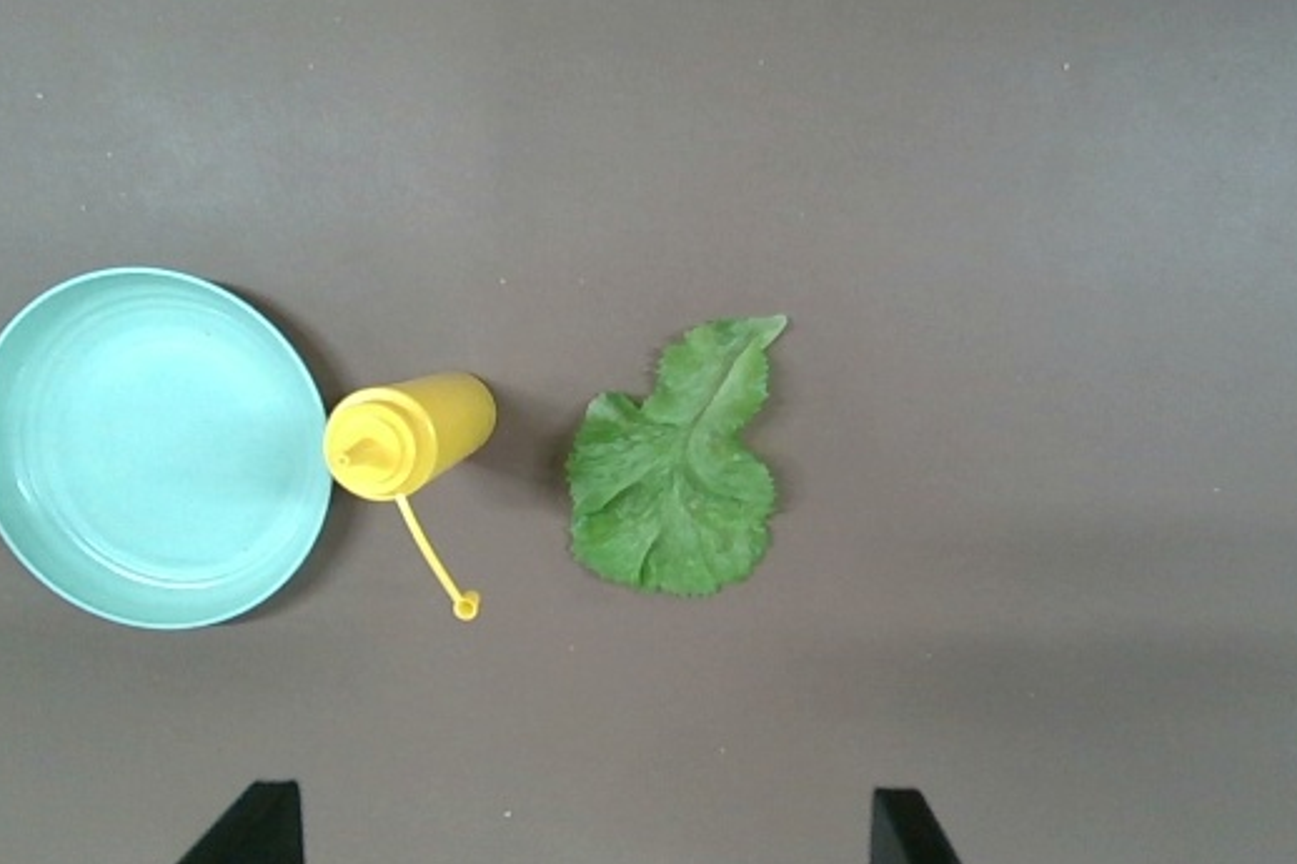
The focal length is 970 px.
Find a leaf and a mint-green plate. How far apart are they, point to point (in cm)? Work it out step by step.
Leaf: at (672, 497), depth: about 53.6 cm
Mint-green plate: at (148, 416), depth: about 53.8 cm
Gap in the image plane: about 29.5 cm
Depth gap = 53.8 - 53.6 = 0.2 cm
Straight-line distance = sqrt(gap in the image plane^2 + depth gap^2) = sqrt(29.5^2 + 0.2^2) = 29.5 cm
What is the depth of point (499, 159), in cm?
51.6
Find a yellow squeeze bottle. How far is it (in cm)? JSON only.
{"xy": [399, 434], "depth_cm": 38.9}
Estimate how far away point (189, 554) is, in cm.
54.9
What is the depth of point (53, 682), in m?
0.57
